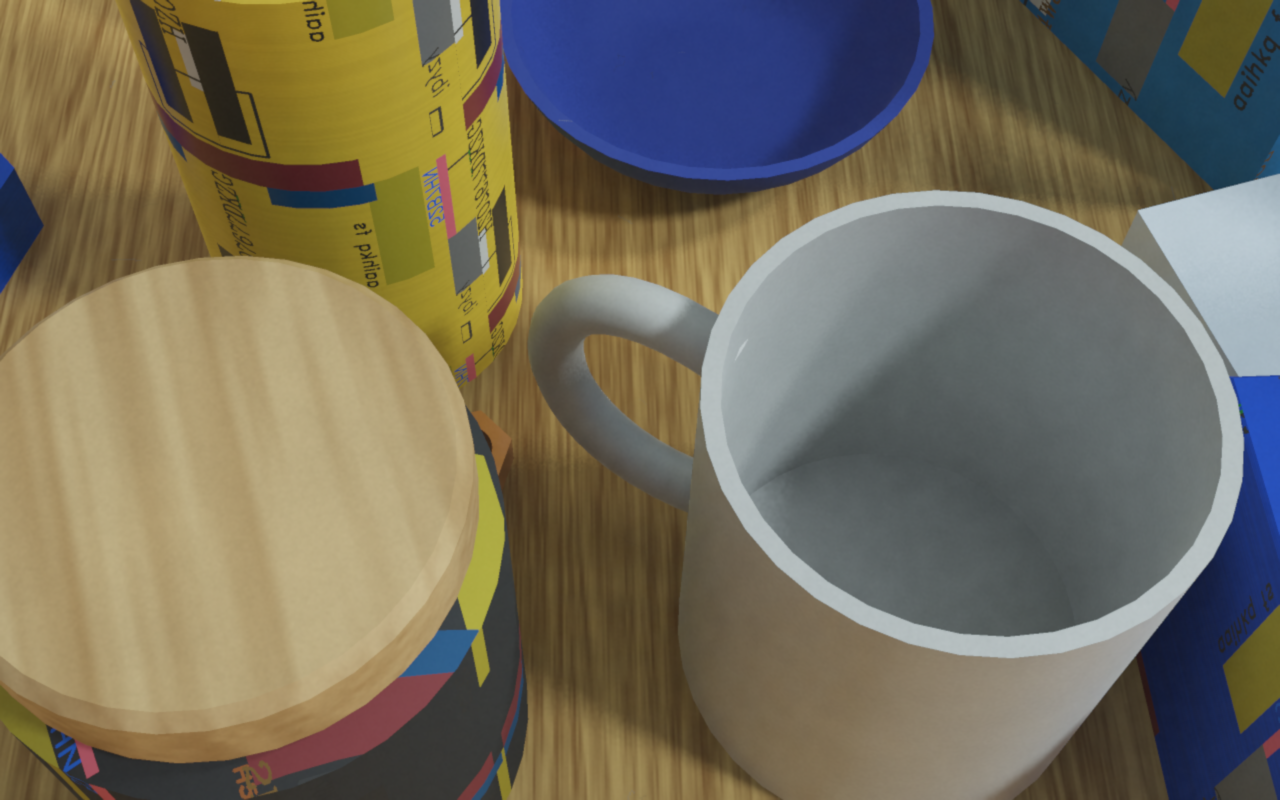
The image puts the spot at x=28, y=761 at a depth of 283 mm.
The 3D distance between the jar at x=252, y=547 and the mug at x=917, y=485 comes to 157 mm.
From the viewpoint of this photo, the jar at x=252, y=547 is 194 mm away.
From where the picture was taken, the bowl at x=718, y=82 is about 366 mm away.
The direct distance between the spot at x=28, y=761 and the bowl at x=718, y=82 works out to 210 mm.
From the lens, the spot at x=907, y=467 is about 313 mm away.
The spot at x=519, y=699 lies at roughly 262 mm from the camera.
